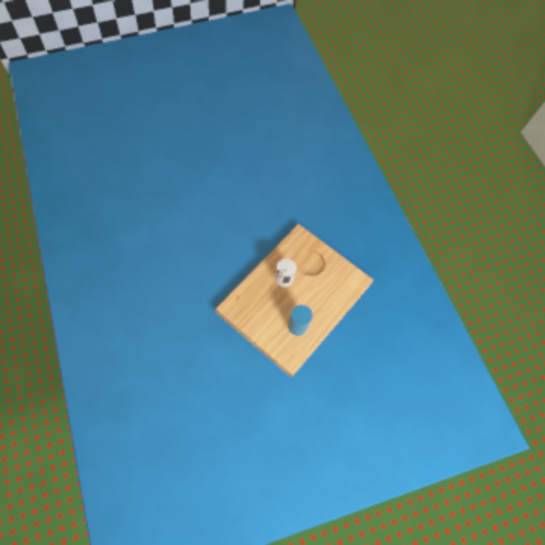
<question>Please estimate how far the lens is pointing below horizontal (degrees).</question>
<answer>65</answer>
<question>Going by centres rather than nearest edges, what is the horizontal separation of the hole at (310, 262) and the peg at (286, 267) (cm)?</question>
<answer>5.2</answer>
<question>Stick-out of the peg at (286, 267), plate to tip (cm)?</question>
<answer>4.0</answer>
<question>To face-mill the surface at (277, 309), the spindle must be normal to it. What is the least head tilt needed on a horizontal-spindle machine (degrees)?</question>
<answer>90</answer>
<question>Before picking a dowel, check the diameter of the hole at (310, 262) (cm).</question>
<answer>4.8</answer>
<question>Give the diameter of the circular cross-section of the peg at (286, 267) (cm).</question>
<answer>3.0</answer>
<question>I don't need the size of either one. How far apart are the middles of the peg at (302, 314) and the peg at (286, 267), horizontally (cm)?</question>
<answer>8.1</answer>
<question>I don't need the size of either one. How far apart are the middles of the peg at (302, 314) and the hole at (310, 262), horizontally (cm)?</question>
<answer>11.1</answer>
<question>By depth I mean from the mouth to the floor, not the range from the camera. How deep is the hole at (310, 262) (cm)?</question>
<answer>1.0</answer>
